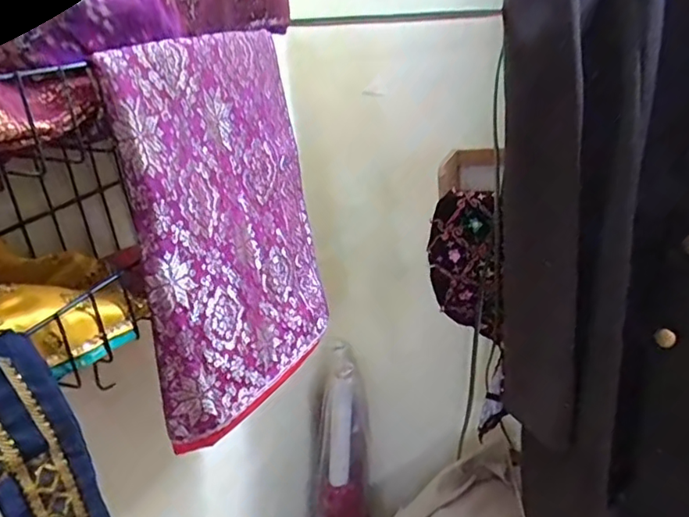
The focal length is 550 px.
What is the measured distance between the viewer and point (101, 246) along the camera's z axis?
1.575 feet

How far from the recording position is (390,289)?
844mm

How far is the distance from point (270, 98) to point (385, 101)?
0.307 metres

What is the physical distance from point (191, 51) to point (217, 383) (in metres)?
0.249

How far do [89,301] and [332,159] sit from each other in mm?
539

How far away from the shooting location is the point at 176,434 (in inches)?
16.80

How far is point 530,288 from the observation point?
0.648 metres

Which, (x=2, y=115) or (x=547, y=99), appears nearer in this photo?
(x=2, y=115)

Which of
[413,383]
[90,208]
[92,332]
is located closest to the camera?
[92,332]

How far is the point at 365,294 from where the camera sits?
2.868ft

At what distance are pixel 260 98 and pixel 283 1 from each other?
10.2 centimetres

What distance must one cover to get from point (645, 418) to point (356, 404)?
41.1cm

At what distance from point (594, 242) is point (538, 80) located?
0.187m

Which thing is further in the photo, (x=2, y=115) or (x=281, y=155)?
(x=281, y=155)

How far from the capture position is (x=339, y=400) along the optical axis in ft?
2.913

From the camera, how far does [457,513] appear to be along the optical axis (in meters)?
0.779

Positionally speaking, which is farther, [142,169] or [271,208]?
[271,208]

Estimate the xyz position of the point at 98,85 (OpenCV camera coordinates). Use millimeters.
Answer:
(-145, -102, 327)

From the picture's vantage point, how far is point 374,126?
77.6 cm

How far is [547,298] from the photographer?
62.8cm

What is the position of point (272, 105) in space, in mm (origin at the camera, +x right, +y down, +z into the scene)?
(-63, -134, 486)

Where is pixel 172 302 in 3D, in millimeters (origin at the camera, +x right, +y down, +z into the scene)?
(-120, 31, 385)

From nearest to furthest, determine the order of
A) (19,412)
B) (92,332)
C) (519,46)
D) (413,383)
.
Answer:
(19,412)
(92,332)
(519,46)
(413,383)
